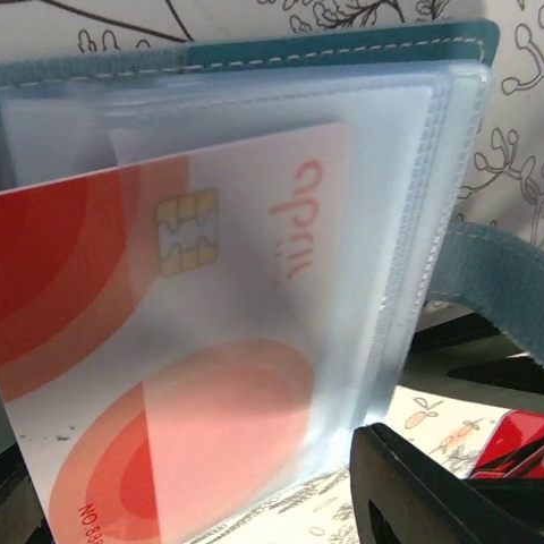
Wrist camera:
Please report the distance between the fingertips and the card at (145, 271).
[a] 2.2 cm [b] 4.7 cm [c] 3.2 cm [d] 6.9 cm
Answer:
[b]
